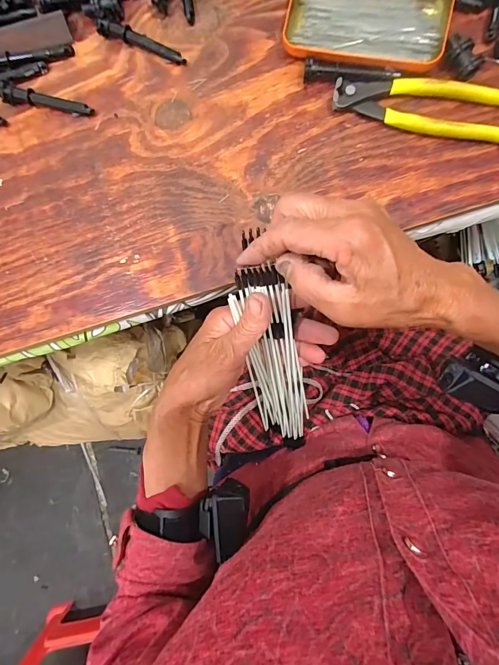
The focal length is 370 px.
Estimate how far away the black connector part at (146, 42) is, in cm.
37.2
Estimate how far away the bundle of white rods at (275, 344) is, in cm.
36.8
